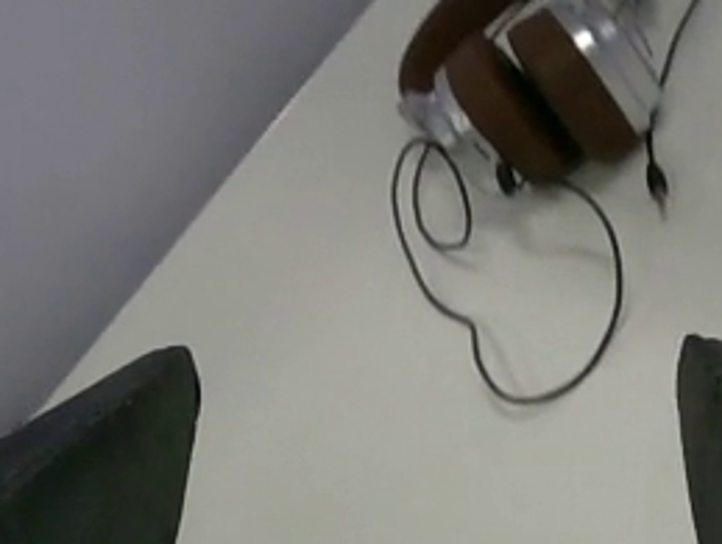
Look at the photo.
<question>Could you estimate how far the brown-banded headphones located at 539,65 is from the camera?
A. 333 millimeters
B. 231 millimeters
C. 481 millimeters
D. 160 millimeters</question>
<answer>C</answer>
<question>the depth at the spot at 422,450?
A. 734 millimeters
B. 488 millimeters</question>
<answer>B</answer>
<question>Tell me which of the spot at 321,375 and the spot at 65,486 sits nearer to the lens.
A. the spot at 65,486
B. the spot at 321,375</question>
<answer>A</answer>
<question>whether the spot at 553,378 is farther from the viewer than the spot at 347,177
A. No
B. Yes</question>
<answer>A</answer>
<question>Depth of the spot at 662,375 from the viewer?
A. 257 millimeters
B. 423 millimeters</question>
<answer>B</answer>
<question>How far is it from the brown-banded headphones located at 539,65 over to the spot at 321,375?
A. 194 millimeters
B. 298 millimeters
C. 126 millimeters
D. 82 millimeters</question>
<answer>A</answer>
